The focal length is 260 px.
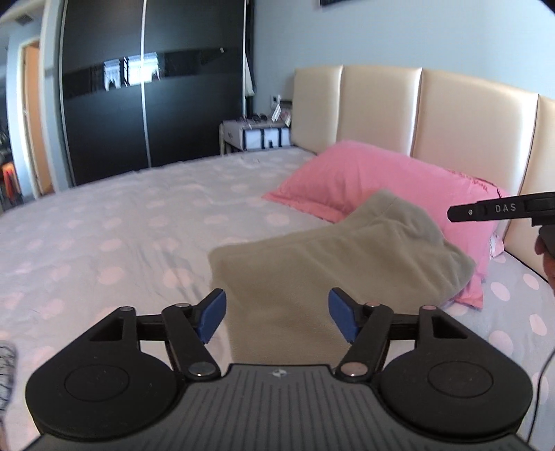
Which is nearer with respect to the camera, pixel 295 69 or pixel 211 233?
pixel 211 233

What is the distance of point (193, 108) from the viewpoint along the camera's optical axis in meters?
2.005

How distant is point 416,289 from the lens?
0.416m

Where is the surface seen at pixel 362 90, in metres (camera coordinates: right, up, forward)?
(0.385, 0.664, 1.027)

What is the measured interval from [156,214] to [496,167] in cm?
114.3

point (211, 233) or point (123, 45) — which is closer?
point (211, 233)

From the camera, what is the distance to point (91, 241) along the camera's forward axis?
65.0cm

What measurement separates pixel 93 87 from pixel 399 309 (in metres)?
2.468

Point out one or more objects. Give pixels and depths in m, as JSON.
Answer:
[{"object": "cream padded headboard", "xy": [451, 110], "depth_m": 0.688}, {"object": "folded beige garment", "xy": [332, 257], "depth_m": 0.484}, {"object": "pink pillow", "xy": [367, 173], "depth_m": 0.718}, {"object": "dark sliding wardrobe", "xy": [148, 90], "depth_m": 1.746}, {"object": "small bedside shelf", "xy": [257, 133], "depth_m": 1.617}, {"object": "spotted bed sheet", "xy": [104, 222], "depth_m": 0.754}]

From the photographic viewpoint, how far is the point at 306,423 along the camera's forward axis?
0.142 ft

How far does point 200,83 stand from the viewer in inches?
75.92

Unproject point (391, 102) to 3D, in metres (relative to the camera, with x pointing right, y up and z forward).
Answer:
(0.468, 0.549, 0.913)

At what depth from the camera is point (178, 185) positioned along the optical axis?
104.2 centimetres

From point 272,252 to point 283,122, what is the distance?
4.817ft

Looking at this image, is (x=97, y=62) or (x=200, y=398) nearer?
(x=200, y=398)

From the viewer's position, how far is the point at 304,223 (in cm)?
77.1

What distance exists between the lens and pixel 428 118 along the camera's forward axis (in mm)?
786

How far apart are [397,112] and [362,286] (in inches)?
32.77
